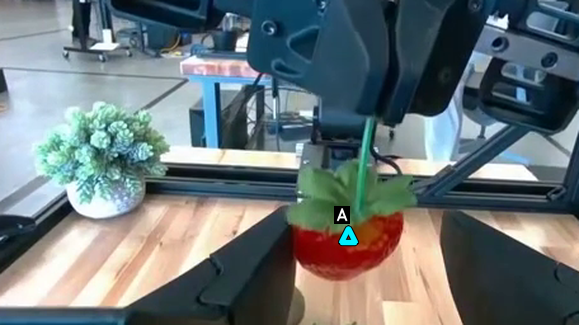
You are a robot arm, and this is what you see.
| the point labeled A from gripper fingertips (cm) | 0.9 |
